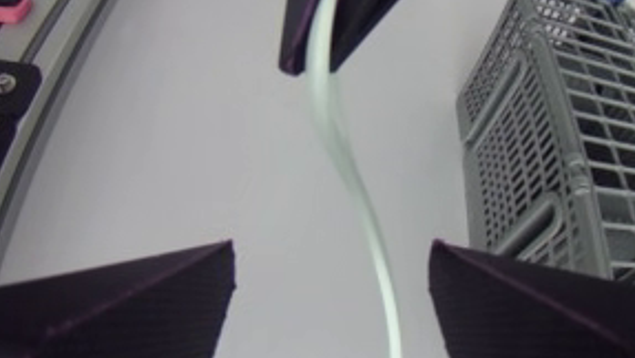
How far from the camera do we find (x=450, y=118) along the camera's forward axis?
363 millimetres

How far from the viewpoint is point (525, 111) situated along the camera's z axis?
25.5 cm

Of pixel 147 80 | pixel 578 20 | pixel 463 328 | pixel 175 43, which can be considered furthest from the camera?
pixel 175 43

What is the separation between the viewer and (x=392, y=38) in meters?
0.401

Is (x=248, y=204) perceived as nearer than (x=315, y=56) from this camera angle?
No

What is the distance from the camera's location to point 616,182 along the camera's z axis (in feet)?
0.645

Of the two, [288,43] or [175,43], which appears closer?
[288,43]

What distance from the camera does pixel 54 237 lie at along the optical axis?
25.7 centimetres

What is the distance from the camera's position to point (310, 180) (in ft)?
1.021

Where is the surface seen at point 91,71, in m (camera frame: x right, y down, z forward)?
(-0.161, -0.073, 0.327)

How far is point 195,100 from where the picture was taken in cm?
32.9

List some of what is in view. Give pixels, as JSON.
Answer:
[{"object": "utensil", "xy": [359, 193]}]

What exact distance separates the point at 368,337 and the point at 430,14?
30.3 centimetres

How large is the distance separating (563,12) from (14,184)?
0.335 metres

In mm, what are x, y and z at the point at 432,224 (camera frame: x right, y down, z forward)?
(71, 29, 308)

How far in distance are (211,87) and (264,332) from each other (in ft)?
0.567

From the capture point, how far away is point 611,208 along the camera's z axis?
0.186 meters

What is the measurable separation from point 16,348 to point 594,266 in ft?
0.635
